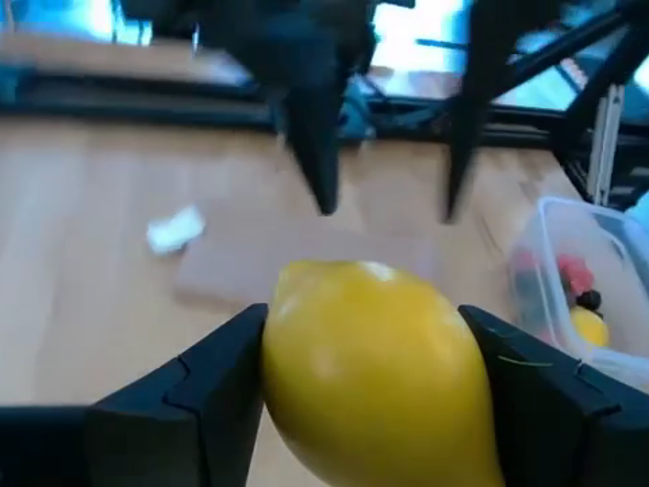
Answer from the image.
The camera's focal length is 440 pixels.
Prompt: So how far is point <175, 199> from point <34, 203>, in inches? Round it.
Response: About 5 inches

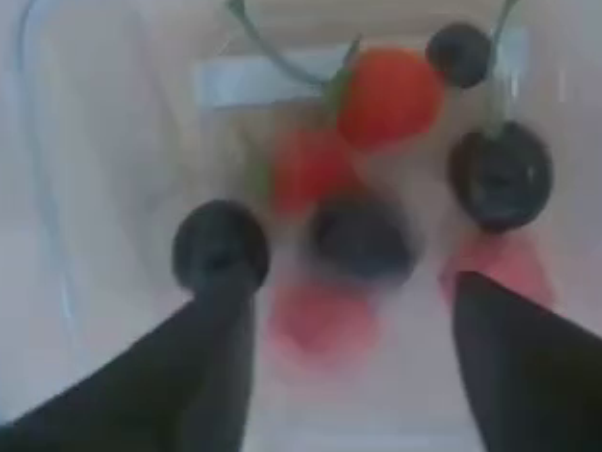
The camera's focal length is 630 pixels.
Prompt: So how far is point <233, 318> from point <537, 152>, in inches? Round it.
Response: About 4 inches

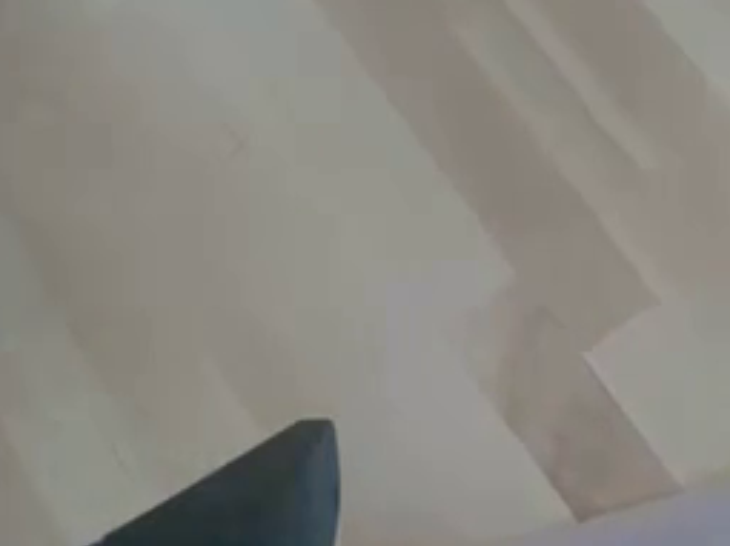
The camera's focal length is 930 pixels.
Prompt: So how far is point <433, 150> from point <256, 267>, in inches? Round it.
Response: About 4 inches

